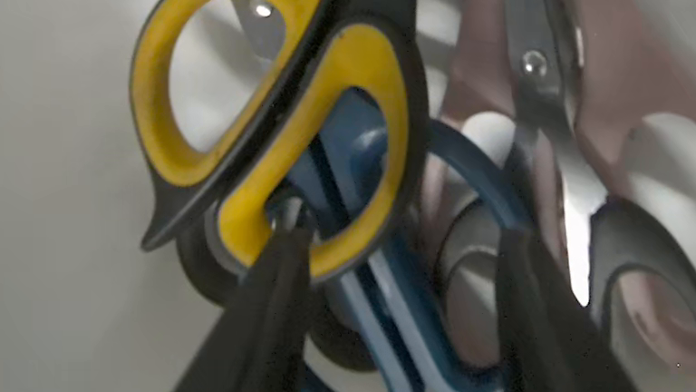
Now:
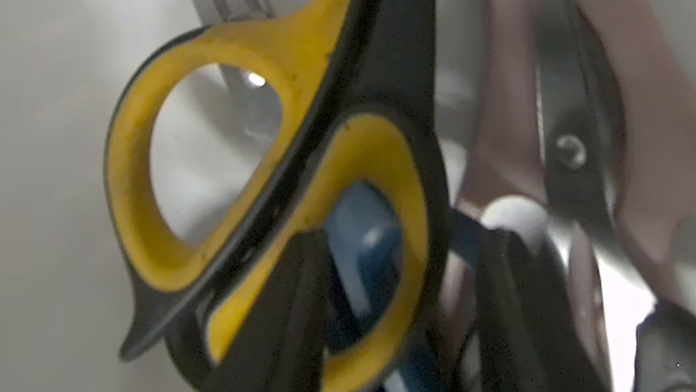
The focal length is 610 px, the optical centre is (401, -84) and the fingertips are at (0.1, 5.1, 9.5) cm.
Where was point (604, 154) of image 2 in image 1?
[564, 72]
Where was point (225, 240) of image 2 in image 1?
[235, 140]
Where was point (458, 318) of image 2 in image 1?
[439, 217]
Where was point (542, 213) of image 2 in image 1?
[511, 126]
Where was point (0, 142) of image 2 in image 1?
[39, 60]
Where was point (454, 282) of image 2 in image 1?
[435, 183]
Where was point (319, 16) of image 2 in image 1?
out of view
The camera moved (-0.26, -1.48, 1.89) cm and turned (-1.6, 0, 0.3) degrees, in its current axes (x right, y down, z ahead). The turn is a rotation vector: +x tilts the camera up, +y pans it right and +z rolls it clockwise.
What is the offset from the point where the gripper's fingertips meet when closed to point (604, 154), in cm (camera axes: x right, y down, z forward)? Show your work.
Match in image 1: (564, 72)
Lens distortion: small
With the camera's turn undone = (564, 72) rotated by (1.6, 0, -0.3) degrees = (564, 53)
Disparity in y = 53 − 154 = -101 px
Pixels from centre = 53 − (-84) = 137 px
Depth = (focal length × move down − pixels from centre × move ahead) / disparity = (610 × (-1.48) − 137 × 1.89) / (-101) = (-902.8 − 258.93) / (-101) = -1161.73 / (-101) = 11.5 cm
Right of the camera ≈ 3.8 cm
Down from the camera ≈ 4.2 cm
Offset = (right, down, depth) − fingertips = (3.8, 4.2, 11.5) − (0.1, 5.1, 9.5) = (3.7, -0.9, 2.0) cm
Would closing now pinch that exact spot? no
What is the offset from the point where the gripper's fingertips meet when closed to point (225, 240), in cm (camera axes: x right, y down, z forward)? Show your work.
Match in image 1: (235, 140)
Lens distortion: small
With the camera's turn undone = (235, 140) rotated by (1.6, 0, -0.3) degrees = (238, 122)
Disparity in y = 122 − 240 = -118 px
Pixels from centre = 122 − (-84) = 206 px
Depth = (focal length × move down − pixels from centre × move ahead) / disparity = (610 × (-1.48) − 206 × 1.89) / (-118) = (-902.8 − 389.34) / (-118) = -1292.14 / (-118) = 11.0 cm
Right of the camera ≈ -3.1 cm
Down from the camera ≈ 5.4 cm
Offset = (right, down, depth) − fingertips = (-3.1, 5.4, 11.0) − (0.1, 5.1, 9.5) = (-3.2, 0.3, 1.5) cm
Would closing now pinch that exact spot? maybe
